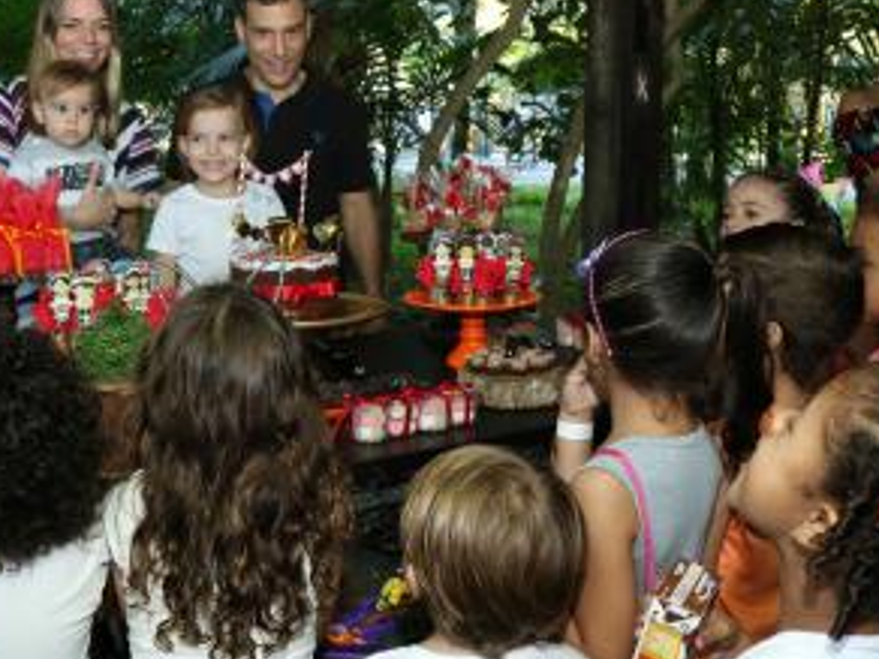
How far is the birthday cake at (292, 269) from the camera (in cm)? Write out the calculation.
Opposite edges: (232, 264), (340, 264)
Actual size: about 23.1 cm
Size in pixels = 340 - 232 = 108 px
Focal length: about 1500 px
Depth = focal length * actual size / size in pixels = 1500 * 23.1 / 108 = 320.8 cm
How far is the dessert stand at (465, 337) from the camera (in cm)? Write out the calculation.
Opposite edges: (402, 300), (538, 300)
Actual size: about 31.0 cm
Size in pixels = 538 - 402 = 136 px
Depth = focal length * actual size / size in pixels = 1500 * 31.0 / 136 = 341.9 cm
